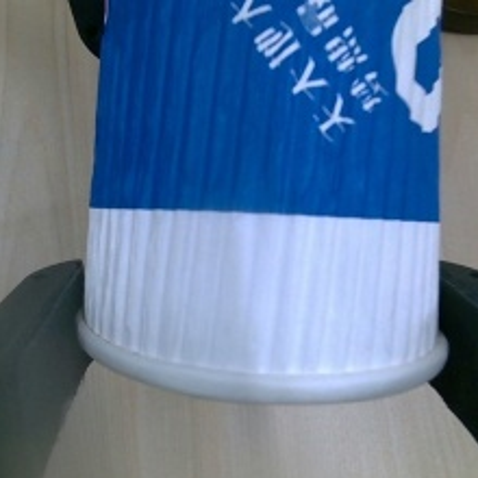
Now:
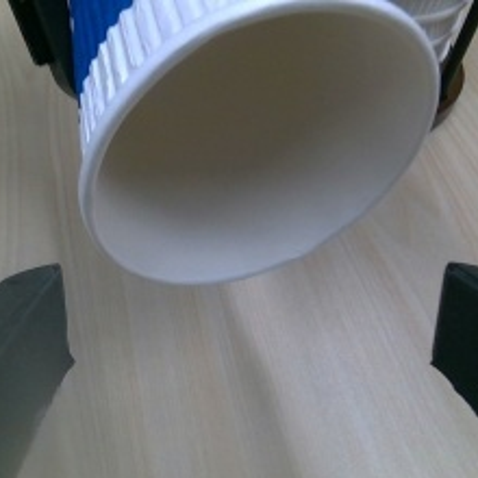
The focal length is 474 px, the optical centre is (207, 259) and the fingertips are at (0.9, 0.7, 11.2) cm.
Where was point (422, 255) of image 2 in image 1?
[459, 184]
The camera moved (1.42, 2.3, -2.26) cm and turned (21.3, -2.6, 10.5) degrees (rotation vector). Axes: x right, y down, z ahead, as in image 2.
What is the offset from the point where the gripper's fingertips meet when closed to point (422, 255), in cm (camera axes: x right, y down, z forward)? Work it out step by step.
Same point in image 1: (459, 184)
Lens distortion: small
Without the rotation = (459, 184) rotated by (-21.3, 2.6, -10.5) degrees = (483, 314)
Shift in x = 483 - 422 = 61 px
Pixels from centre = 483 - 207 = 276 px
Depth = (focal length * move right - pixels from centre * move ahead) / shift = (474 * 1.42 - 276 * (-2.26)) / 61 = (673.08 - (-623.76)) / 61 = 1296.84 / 61 = 21.3 cm
Right of the camera = (x - centre x) * depth / focal length = (422 - 207) * 21.3 / 474 = 9.7 cm
Down from the camera = (y - centre y) * depth / focal length = (255 - 259) * 21.3 / 474 = -0.2 cm
Offset = (right, down, depth) - fingertips = (9.7, -0.2, 21.3) - (0.9, 0.7, 11.2) = (8.8, -0.9, 10.1) cm
Would the fingertips close on that exact spot? no
